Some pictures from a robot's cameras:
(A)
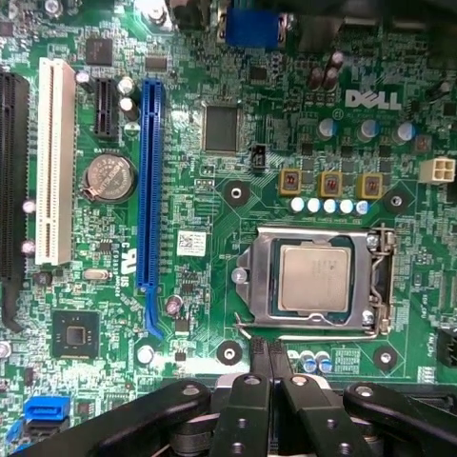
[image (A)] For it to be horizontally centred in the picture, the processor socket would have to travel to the left.
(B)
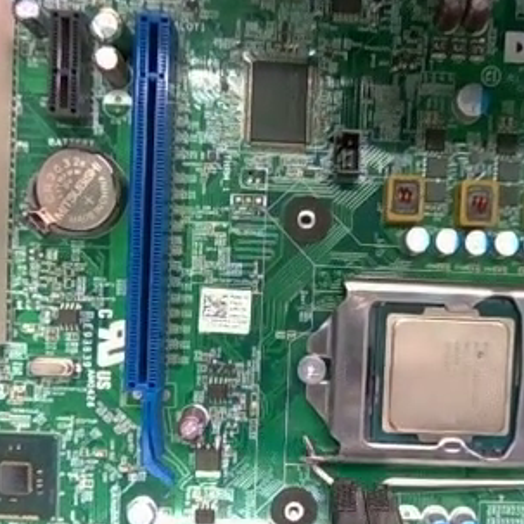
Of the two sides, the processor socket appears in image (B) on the right.
